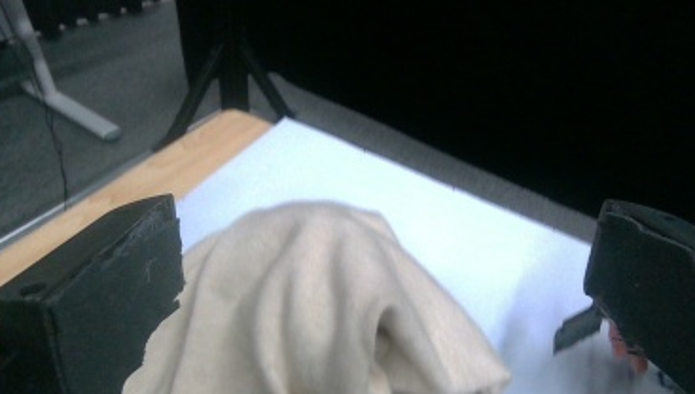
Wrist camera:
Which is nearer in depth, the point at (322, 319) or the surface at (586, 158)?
point at (322, 319)
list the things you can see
beige cloth, black gripper jaws, table, white sheet, black stand legs
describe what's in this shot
A draped beige cloth sits between two black gripper jaws over a white-covered table, with a dark backdrop behind.
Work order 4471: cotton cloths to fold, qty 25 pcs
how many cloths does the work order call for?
The work order calls for 25 pcs.
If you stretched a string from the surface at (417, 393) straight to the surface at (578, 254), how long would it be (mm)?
304
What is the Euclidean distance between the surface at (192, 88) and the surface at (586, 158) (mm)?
1272
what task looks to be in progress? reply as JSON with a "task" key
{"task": "handling a piece of fabric"}
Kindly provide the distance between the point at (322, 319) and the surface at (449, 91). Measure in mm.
1084
